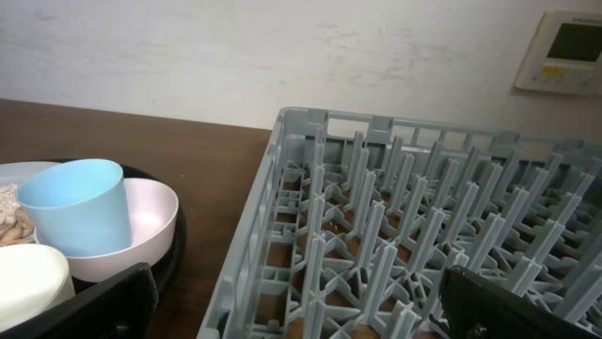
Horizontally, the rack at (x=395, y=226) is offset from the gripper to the right.
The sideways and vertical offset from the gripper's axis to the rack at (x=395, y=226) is 4.7in right and 5.9in down.
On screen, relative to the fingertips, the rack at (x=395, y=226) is higher.
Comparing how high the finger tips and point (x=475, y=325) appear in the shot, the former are higher.
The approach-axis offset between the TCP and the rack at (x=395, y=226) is 9.5in.
